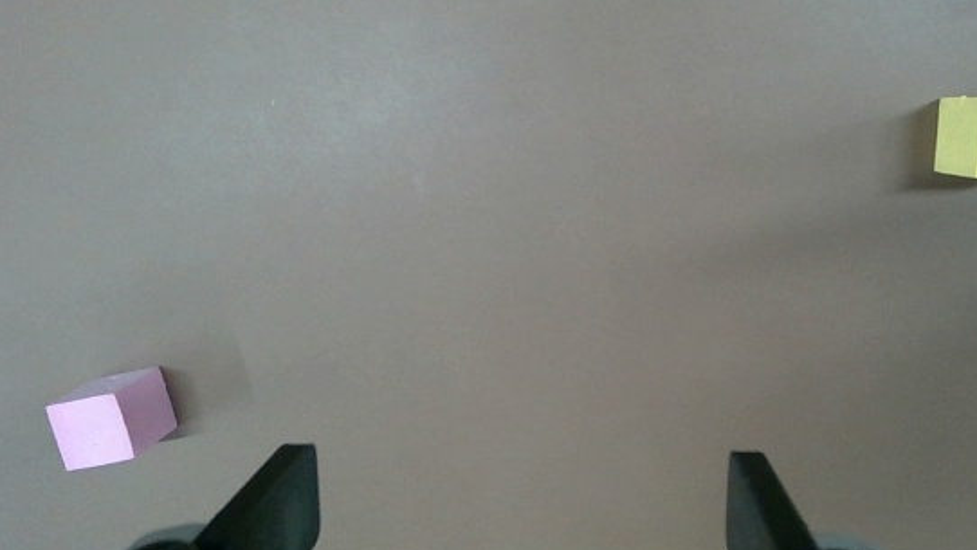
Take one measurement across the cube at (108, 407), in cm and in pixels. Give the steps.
Actual size ≈ 7.6 cm
Opposite edges: (99, 379), (126, 459)
Apparent size = √((126 - 99)² + (459 - 379)²) = 84 px
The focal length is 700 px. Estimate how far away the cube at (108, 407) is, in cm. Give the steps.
Depth = focal length × actual size / apparent size = 700 × 7.6 / 84 = 63.3 cm
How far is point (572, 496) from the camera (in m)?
0.636
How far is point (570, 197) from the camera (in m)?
0.590
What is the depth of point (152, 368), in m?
0.630
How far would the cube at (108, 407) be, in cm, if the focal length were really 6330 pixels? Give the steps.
Depth = focal length × actual size / apparent size = 6330 × 7.6 / 84 = 572.7 cm
